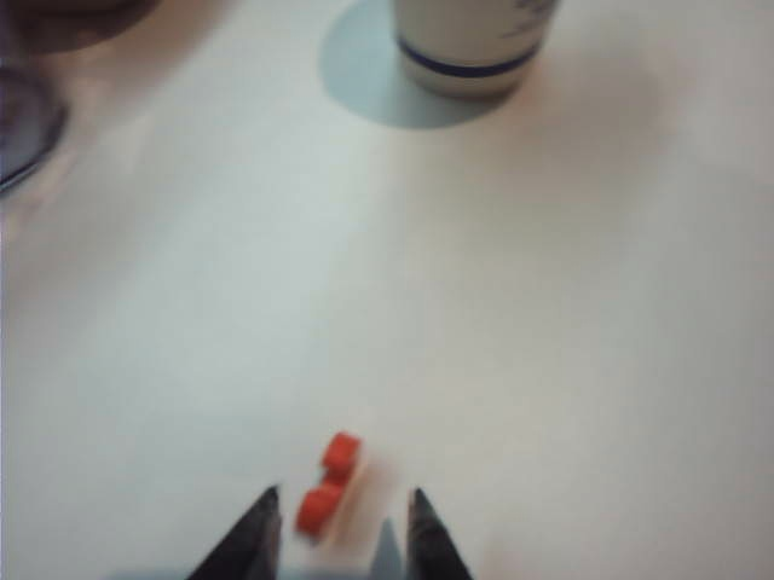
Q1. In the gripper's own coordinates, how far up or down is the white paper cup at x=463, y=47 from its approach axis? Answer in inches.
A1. Up: 2.5 in.

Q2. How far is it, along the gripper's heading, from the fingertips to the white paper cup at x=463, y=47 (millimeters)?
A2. About 121 mm.

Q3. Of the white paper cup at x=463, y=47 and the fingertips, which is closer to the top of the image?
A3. The white paper cup at x=463, y=47.

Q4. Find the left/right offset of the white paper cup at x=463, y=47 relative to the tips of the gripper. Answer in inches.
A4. Right: 1.1 in.

